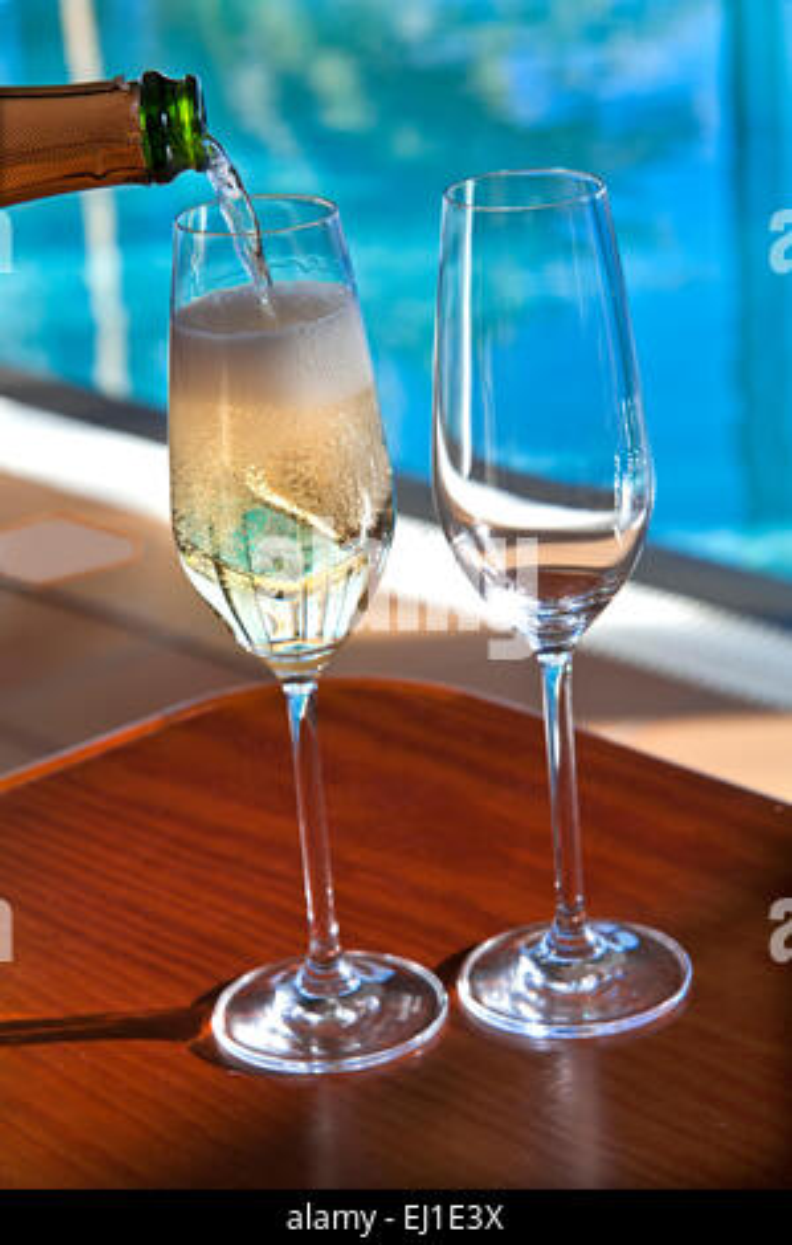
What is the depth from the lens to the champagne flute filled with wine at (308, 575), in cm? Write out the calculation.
Opposite edges: (258, 194), (335, 1071)
Actual size parallel to the image plane: about 23.9 cm
Size in pixels = sqrt((335 - 258)^2 + (1071 - 194)^2) = 880 px
Focal length: about 3470 px
Distance = focal length * actual size / size in pixels = 3470 * 23.9 / 880 = 94.2 cm
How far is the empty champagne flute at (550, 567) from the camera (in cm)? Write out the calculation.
Opposite edges: (539, 168), (577, 1037)
Actual size parallel to the image plane: about 23.2 cm
Size in pixels = sqrt((577 - 539)^2 + (1037 - 168)^2) = 870 px
Distance = focal length * actual size / size in pixels = 3470 * 23.2 / 870 = 92.5 cm
